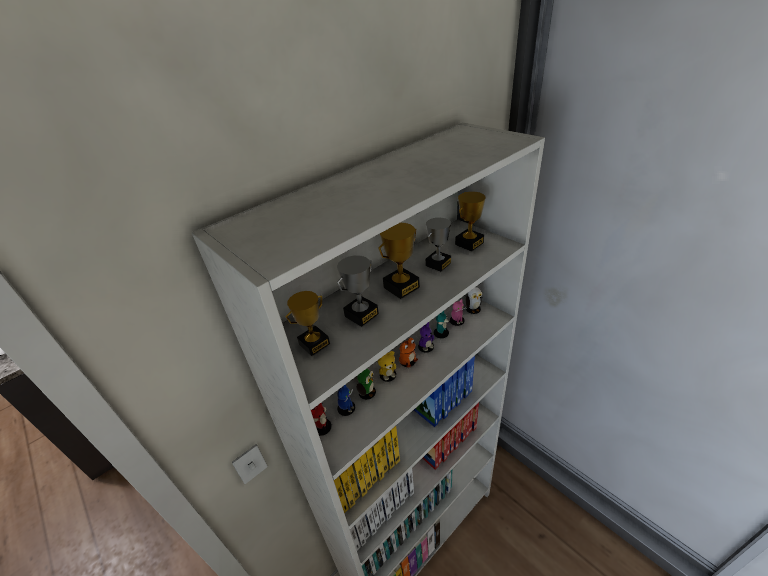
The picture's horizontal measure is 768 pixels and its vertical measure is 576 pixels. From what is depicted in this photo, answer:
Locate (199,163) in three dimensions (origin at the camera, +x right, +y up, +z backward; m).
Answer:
(-0.332, 0.224, -0.718)

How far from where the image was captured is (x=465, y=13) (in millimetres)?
1004

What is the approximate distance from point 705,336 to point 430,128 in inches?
41.87

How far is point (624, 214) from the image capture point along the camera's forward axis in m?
1.251

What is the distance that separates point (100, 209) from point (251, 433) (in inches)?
27.33

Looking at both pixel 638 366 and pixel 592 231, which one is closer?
pixel 592 231

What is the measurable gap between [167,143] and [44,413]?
6.996ft

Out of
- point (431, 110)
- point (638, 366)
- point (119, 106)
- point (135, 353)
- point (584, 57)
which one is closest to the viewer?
point (119, 106)

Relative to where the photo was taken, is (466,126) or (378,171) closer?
(378,171)

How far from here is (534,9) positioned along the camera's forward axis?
3.708 ft

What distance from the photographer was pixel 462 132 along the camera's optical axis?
1070 millimetres

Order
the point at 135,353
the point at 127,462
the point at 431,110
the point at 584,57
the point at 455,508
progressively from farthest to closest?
the point at 455,508
the point at 584,57
the point at 431,110
the point at 127,462
the point at 135,353

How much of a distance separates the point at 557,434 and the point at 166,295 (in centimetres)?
190.0

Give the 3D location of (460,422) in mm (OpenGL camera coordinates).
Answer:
(288, -506, -1502)

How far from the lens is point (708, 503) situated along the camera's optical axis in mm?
1520

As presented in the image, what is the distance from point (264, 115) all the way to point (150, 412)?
0.661 m

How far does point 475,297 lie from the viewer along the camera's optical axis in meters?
1.316

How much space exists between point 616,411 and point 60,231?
187.6cm

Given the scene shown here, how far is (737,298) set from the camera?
113.0cm

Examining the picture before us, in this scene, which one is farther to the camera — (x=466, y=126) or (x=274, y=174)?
(x=466, y=126)

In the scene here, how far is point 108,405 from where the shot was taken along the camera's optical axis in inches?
30.41

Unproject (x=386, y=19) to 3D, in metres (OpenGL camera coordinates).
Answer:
(0.005, 0.577, -0.858)

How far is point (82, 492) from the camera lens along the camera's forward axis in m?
2.322
